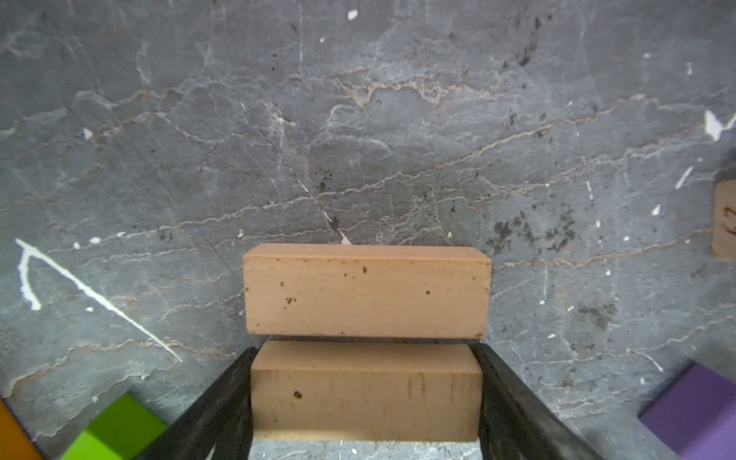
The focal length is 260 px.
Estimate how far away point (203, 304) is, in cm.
9.5
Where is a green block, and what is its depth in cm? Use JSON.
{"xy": [126, 427], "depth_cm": 9.3}
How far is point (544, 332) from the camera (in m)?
0.095
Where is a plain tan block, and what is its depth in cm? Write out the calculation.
Location: (328, 390)
Opposite edges: (251, 389), (481, 394)
Span in pixels = sqrt((481 - 251)**2 + (394 - 389)**2) = 230 px
Actual span ~ 7.2 cm
Depth = focal length * actual span / span in pixels = 260 * 7.2 / 230 = 8.1 cm
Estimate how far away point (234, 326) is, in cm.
9.6
